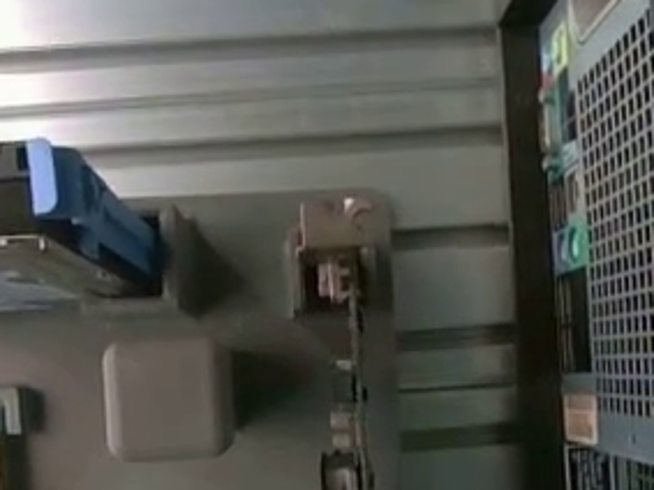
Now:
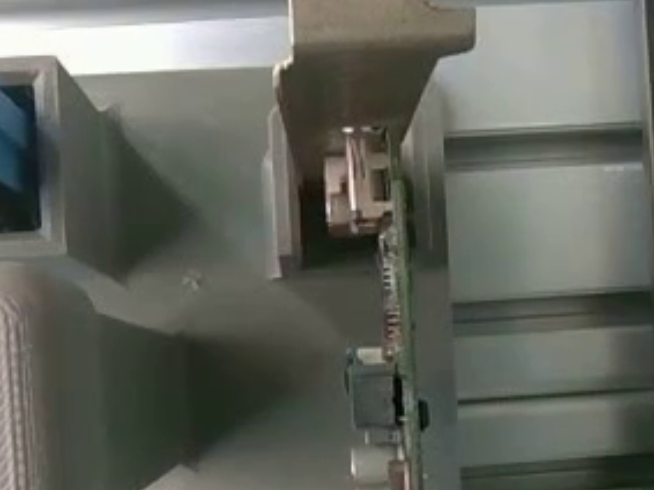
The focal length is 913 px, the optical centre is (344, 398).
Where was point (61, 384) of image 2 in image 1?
[222, 379]
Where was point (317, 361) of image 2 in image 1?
[316, 365]
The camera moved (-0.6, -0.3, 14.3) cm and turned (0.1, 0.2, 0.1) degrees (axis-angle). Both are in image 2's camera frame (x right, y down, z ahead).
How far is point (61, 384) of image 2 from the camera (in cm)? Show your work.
Match in image 1: (222, 379)
Lens distortion: small
With the camera's turn undone = (222, 379) rotated by (-0.1, -0.2, -0.1) degrees = (219, 381)
Shift in x = 219 − 61 = 158 px
Pixels from centre = 219 − 344 = -125 px
Depth = (focal length × move right − pixels from centre × move ahead) ÷ shift = (913 × (-0.6) − (-125) × 14.3) ÷ 158 = (-547.8 − (-1787.5)) ÷ 158 = 1239.7 ÷ 158 = 7.8 cm
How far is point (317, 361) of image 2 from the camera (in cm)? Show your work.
Match in image 1: (316, 365)
Lens distortion: small
With the camera's turn undone = (316, 365) rotated by (-0.1, -0.2, -0.1) degrees = (313, 367)
Shift in y = 367 − 361 = 6 px, too small to triangulate
Depth ≈ 21.5 cm
